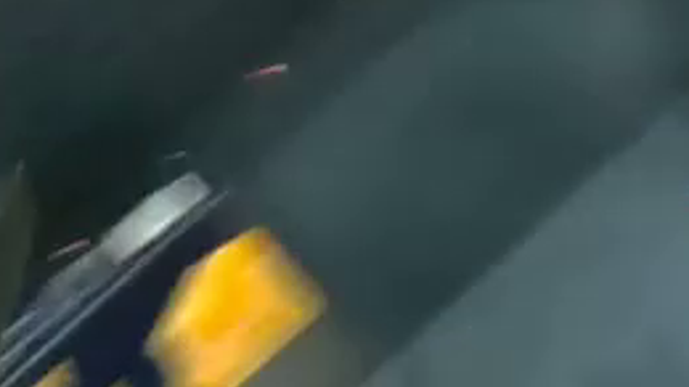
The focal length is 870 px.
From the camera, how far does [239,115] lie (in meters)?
0.46

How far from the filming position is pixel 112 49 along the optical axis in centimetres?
39.7

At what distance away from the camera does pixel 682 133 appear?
1.320 feet

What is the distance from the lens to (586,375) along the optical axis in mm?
352

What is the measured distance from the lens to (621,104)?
425mm

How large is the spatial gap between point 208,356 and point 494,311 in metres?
0.14

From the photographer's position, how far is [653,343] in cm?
34.9

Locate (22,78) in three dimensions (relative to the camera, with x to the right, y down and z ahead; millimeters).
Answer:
(-141, -50, 378)

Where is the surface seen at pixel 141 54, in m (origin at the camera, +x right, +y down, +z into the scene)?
(-0.095, -0.065, 0.407)

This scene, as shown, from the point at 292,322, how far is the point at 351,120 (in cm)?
12.3

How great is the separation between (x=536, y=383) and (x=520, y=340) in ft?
0.07

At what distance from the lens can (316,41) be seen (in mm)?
465

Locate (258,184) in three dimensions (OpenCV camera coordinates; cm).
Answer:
(-4.7, -0.4, 47.7)

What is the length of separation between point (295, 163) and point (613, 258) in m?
0.18

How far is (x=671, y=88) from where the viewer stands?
42.0 centimetres

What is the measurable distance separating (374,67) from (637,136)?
153 millimetres

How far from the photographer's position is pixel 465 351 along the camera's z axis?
1.236 feet

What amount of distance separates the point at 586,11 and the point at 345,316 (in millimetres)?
206
